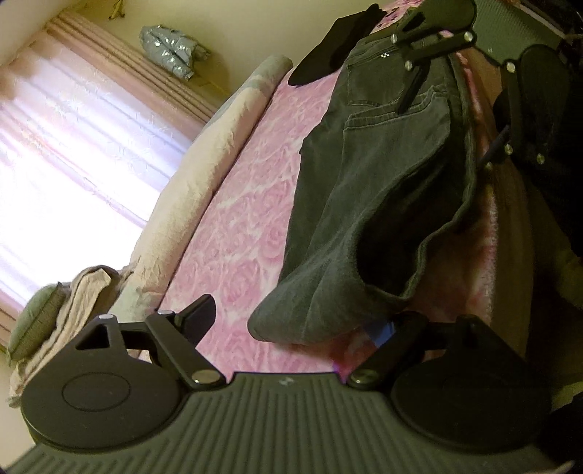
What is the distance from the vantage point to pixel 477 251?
154 mm

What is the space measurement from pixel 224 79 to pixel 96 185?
5.375 ft

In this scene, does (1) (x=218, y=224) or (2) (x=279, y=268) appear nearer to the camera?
(2) (x=279, y=268)

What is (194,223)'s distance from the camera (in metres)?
0.764

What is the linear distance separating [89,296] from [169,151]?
1651mm

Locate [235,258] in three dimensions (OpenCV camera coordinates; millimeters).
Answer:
(-90, 40, 477)

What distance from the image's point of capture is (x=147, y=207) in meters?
1.846

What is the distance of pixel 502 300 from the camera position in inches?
5.10

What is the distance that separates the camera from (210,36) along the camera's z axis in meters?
1.946

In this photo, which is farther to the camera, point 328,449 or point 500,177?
point 500,177

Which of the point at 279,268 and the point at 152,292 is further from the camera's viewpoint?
the point at 152,292

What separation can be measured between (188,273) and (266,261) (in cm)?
33.5

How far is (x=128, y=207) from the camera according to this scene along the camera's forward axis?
1753mm

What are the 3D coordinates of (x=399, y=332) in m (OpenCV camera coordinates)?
(0.039, 0.034, 0.084)

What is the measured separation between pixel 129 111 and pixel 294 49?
4.789 feet

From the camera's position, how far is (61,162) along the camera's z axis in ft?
4.751

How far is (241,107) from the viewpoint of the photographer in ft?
3.145
